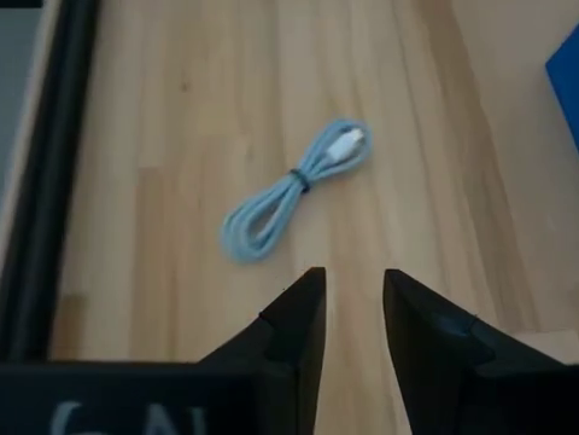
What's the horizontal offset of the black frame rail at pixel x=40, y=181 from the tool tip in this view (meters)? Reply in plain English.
Taken left-right from the claw, the black frame rail at pixel x=40, y=181 is located 0.179 meters to the left.
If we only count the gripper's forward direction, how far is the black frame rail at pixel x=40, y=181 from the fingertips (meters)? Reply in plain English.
The approach-axis offset between the TCP and the black frame rail at pixel x=40, y=181 is 0.125 meters.
